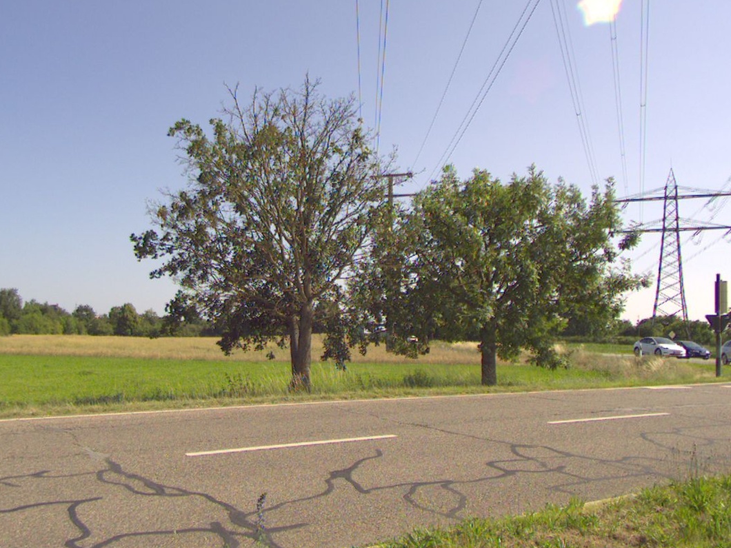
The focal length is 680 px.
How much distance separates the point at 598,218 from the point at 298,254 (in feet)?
28.8

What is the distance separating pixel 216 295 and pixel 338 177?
12.8ft

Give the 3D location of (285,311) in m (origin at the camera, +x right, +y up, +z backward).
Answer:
(-1.93, -0.86, -16.23)

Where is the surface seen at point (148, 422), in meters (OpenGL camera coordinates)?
(-2.88, -1.90, -8.65)

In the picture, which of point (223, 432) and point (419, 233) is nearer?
point (223, 432)

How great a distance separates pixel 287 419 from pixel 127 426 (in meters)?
2.20

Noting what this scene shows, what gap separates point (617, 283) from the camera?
1996cm

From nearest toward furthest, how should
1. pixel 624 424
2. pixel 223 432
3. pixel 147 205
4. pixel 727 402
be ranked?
1. pixel 223 432
2. pixel 624 424
3. pixel 727 402
4. pixel 147 205

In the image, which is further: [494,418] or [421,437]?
[494,418]

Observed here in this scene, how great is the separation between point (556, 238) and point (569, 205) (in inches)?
115

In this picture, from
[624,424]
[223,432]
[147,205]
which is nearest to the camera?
[223,432]

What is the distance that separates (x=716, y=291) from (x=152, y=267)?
20518mm

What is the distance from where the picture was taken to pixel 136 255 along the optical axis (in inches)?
621

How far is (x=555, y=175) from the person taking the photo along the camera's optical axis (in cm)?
1888

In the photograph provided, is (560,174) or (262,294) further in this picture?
(560,174)

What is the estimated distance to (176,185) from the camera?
1523 cm

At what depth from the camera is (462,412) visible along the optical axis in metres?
10.9

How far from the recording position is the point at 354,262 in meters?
17.3

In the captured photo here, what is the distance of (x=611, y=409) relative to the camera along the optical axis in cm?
1185

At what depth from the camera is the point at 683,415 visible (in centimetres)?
1148

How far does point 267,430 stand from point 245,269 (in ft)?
25.5

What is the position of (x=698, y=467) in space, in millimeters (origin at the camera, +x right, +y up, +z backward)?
(3240, -1850, -7234)

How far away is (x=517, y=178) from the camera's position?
1797 cm
